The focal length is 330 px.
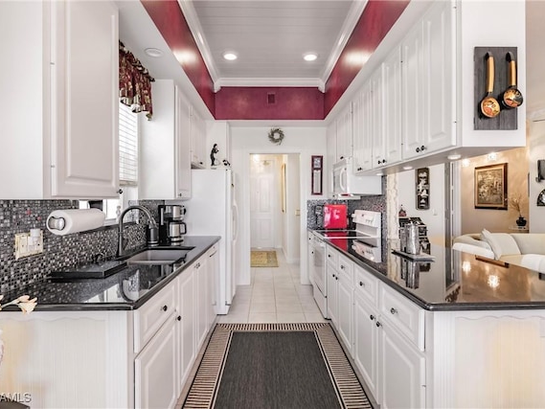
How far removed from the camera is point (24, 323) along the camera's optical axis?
134cm

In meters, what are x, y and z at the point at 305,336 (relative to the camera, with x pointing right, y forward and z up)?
(0.31, 3.17, -1.26)

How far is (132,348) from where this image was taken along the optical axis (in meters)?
1.41

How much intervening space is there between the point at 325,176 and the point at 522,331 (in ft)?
12.8

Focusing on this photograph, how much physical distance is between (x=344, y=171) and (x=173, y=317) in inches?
100.0

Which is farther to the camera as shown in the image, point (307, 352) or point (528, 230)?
point (528, 230)

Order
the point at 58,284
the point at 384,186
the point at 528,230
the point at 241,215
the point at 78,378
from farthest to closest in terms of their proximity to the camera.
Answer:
the point at 528,230, the point at 241,215, the point at 384,186, the point at 58,284, the point at 78,378

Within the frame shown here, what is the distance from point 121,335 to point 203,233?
2.51 metres

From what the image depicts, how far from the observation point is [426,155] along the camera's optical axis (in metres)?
2.07

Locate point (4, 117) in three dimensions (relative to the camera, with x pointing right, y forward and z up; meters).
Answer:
(-1.03, 1.28, 0.34)

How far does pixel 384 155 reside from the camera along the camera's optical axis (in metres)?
2.74

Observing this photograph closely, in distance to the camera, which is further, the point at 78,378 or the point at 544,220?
the point at 544,220

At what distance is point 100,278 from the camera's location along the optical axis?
179cm

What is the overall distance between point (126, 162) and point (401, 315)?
7.66 feet

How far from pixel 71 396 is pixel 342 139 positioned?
12.0ft

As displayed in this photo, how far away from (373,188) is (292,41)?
1.82 m

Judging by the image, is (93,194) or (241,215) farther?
(241,215)

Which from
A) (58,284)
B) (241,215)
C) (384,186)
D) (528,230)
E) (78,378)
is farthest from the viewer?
(528,230)

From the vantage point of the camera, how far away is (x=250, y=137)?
517 cm

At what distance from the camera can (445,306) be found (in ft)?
4.30

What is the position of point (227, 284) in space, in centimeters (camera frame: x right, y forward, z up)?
(-52, 386, -93)

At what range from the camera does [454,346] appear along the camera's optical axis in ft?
4.41

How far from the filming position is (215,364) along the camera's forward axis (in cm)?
265
